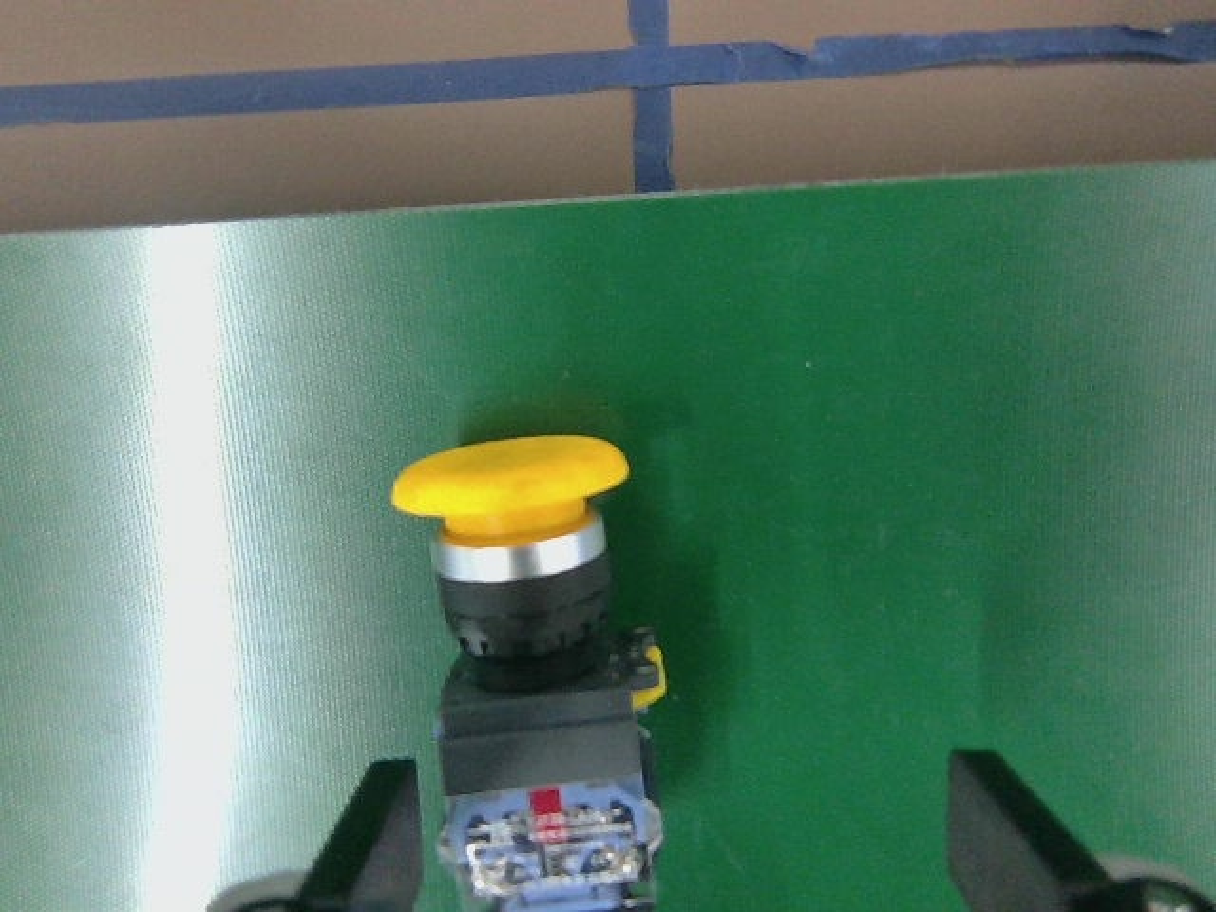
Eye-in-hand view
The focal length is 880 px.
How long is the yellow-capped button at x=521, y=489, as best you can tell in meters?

0.040 m

